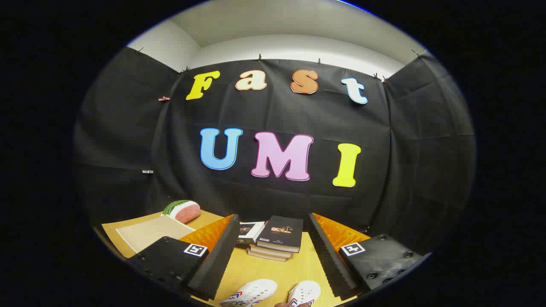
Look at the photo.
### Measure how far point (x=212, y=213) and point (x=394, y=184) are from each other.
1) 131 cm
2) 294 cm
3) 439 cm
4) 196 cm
1) 131 cm

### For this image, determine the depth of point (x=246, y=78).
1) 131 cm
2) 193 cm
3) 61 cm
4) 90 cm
4) 90 cm

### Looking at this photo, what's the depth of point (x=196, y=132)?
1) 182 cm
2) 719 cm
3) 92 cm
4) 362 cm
3) 92 cm

